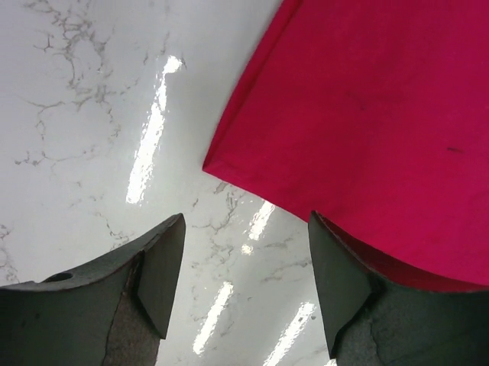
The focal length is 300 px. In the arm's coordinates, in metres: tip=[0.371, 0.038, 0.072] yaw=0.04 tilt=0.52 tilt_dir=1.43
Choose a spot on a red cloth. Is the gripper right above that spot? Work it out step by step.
Red cloth: at (355, 120)
Going straight down, the gripper lands at: (237, 180)
Error right in the picture ≈ 0.079 m
Error up in the picture ≈ 0.040 m
Picture right, in the arm's axes = (cos(yaw), sin(yaw)) = (cos(0.04), sin(0.04)) = (0.999, 0.040)
Picture up, in the arm's axes = (-sin(yaw), cos(yaw)) = (-0.040, 0.999)
Move = error right * picture right + error up * picture up = 0.079 * (0.999, 0.040) + 0.040 * (-0.040, 0.999) = (0.077, 0.043) m
Target = tip + move = (0.371, 0.038) + (0.077, 0.043) = (0.448, 0.081) m
Distance to move = sqrt(0.077^2 + 0.043^2) = 0.088 m
Lined up (within 0.02 m)? 0.088 >= 0.02, so no
